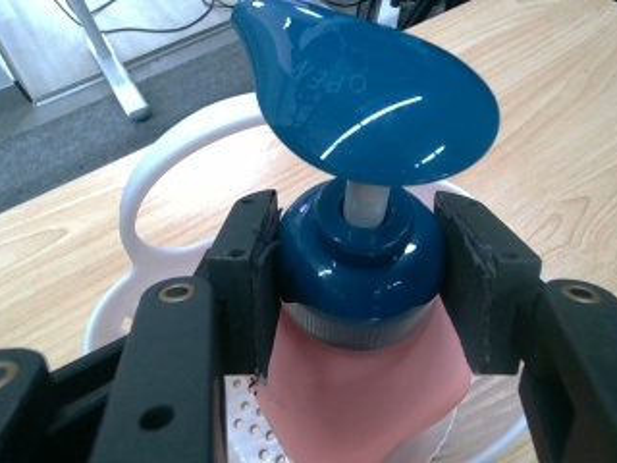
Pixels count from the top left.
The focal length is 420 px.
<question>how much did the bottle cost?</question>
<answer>Can't tell from the photo.</answer>
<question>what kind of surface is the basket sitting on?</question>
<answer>It's on a light wood-grain tabletop.</answer>
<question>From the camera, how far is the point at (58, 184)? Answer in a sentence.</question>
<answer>The image puts the point at (58, 184) at a depth of 119.9 cm.</answer>
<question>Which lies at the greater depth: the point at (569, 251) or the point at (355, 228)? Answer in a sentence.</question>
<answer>Of the point at (569, 251) and the point at (355, 228), the camera is farther from the point at (569, 251).</answer>
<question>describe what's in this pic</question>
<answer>A black gripper is holding a pink bottle with a blue pump top over a white basket on a wooden-looking table.</answer>
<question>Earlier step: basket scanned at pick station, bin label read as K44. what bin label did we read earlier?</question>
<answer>The bin label was K44.</answer>
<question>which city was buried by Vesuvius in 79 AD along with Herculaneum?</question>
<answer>Pompeii was buried in that eruption.</answer>
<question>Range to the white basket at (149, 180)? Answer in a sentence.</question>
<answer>The image puts the white basket at (149, 180) at a depth of 11.2 cm.</answer>
